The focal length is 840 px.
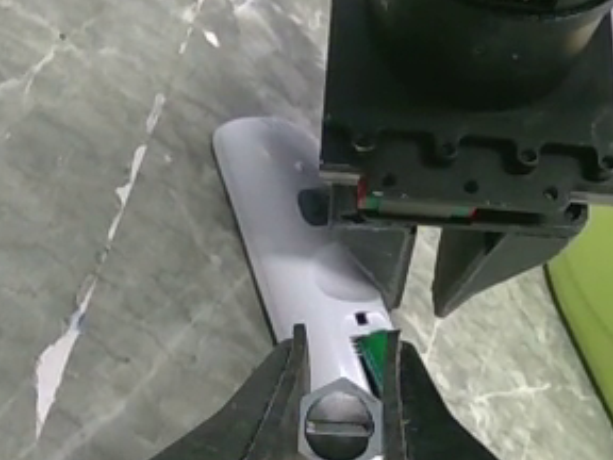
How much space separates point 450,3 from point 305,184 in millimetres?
114

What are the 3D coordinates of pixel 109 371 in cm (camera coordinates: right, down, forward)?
(-4.4, 3.2, 19.1)

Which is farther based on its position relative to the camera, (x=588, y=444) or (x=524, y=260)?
(x=588, y=444)

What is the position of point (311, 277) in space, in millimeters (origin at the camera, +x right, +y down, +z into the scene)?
(2, 15, 252)

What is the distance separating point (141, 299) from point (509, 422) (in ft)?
0.679

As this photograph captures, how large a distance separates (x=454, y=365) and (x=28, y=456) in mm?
203

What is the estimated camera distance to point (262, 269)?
0.248 metres

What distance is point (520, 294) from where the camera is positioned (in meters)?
0.428

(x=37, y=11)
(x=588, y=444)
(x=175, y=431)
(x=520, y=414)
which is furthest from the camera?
(x=588, y=444)

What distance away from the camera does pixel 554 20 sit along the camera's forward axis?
0.561ft

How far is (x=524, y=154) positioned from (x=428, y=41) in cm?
3.9

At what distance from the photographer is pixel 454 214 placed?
0.213 meters

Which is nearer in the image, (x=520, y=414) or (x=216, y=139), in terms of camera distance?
(x=216, y=139)

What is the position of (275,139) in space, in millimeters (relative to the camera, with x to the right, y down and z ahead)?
(-10, -30, 280)

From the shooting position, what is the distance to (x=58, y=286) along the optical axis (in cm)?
18.9

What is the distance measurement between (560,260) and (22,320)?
0.350 meters

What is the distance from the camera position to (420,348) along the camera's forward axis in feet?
1.030

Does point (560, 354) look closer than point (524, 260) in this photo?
No

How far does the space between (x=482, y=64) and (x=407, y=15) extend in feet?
0.065

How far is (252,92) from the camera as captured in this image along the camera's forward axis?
0.290 m

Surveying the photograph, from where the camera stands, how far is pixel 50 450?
0.559ft

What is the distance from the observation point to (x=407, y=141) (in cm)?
20.6

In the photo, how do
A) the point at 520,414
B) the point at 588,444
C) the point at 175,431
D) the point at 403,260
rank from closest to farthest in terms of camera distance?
the point at 175,431 < the point at 403,260 < the point at 520,414 < the point at 588,444
